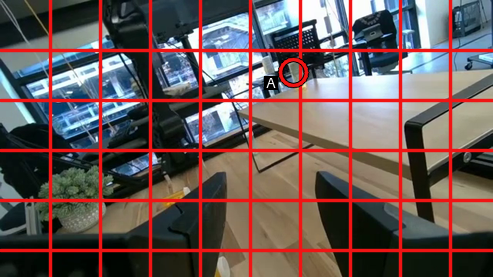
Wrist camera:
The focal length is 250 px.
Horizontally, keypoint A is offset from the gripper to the right.
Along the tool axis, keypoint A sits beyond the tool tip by 413 mm.
